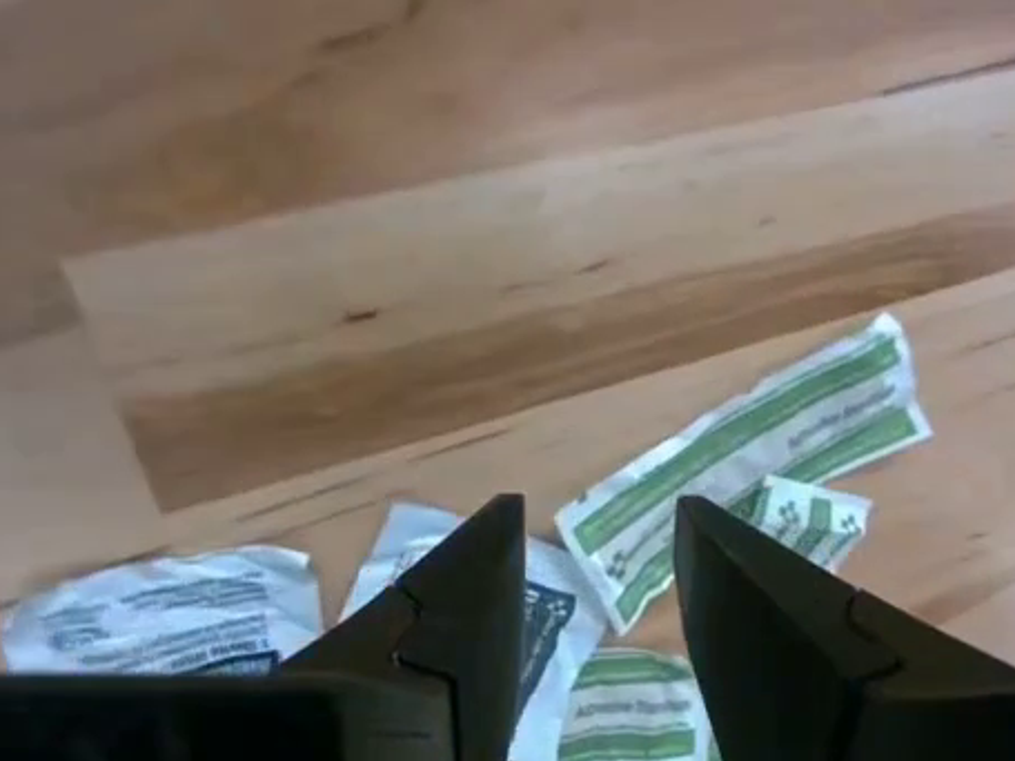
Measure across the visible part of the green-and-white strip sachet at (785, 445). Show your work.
Real span ≈ 8.9 cm
Endpoints: (586, 574), (912, 364)
Apparent span = √((912 - 586)² + (574 - 364)²) = 388 px
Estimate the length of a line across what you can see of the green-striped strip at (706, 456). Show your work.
Real span ≈ 8.3 cm
Endpoints: (578, 536), (894, 341)
Apparent span = √((894 - 578)² + (536 - 341)²) = 371 px
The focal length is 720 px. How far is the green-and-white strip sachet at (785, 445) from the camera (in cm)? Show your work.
Depth = focal length · real span / apparent span = 720 · 8.9 / 388 = 16.5 cm
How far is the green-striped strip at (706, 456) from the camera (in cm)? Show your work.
Depth = focal length · real span / apparent span = 720 · 8.3 / 371 = 16.1 cm
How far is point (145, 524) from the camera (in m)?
0.118
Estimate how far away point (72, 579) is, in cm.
11.7
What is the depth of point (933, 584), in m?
0.195
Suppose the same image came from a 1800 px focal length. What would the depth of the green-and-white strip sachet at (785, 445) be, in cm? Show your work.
Depth = focal length · real span / apparent span = 1800 · 8.9 / 388 = 41.3 cm
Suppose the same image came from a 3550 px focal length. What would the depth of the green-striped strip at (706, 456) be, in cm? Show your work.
Depth = focal length · real span / apparent span = 3550 · 8.3 / 371 = 79.4 cm
